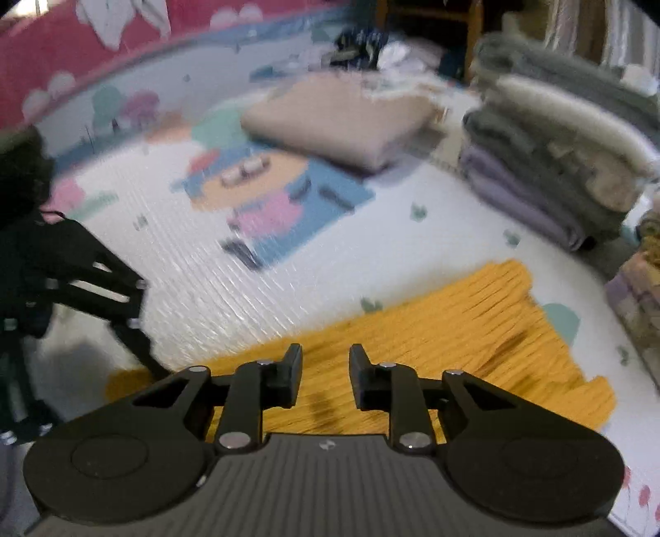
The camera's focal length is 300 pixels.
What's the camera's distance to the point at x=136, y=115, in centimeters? Its depth is about 62.1 cm.
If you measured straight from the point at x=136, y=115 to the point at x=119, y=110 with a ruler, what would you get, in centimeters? I'd say 5.6 cm.
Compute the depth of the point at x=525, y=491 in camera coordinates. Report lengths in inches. The point at x=525, y=491 sits about 1.3 in away.
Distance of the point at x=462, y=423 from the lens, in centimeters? Roughly 6.2 cm from the viewpoint.
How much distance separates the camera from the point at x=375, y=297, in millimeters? 256 mm, roughly.
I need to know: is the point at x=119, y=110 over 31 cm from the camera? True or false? true
